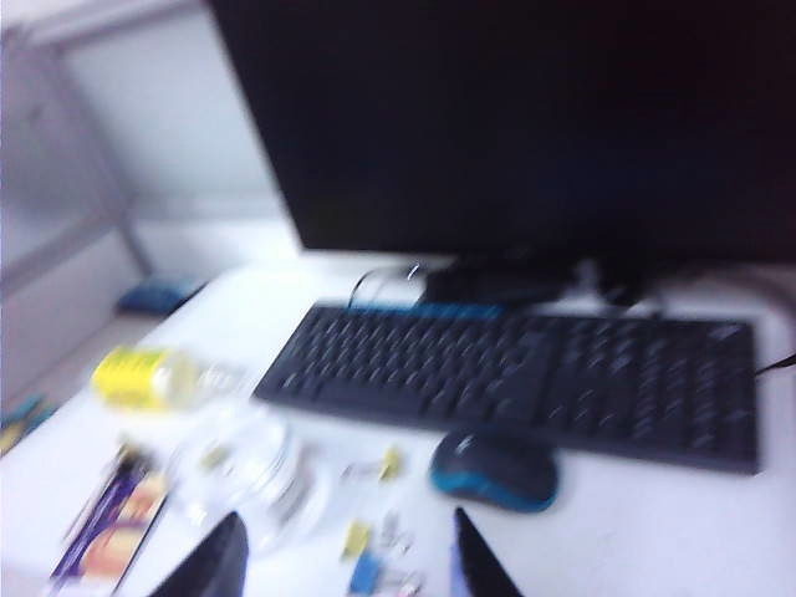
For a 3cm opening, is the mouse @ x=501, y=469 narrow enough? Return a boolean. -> False
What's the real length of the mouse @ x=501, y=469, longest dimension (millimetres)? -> Around 91mm.
